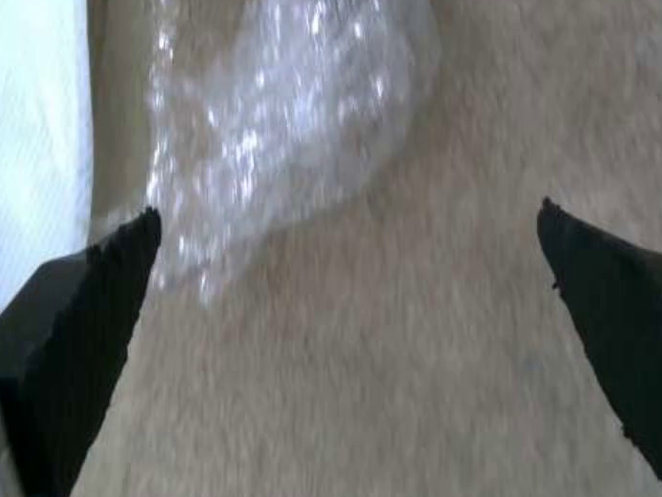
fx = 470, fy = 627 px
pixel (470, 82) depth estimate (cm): 17
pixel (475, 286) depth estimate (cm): 17
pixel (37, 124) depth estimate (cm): 20
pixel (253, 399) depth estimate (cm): 20
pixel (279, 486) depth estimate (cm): 20
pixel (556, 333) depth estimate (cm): 17
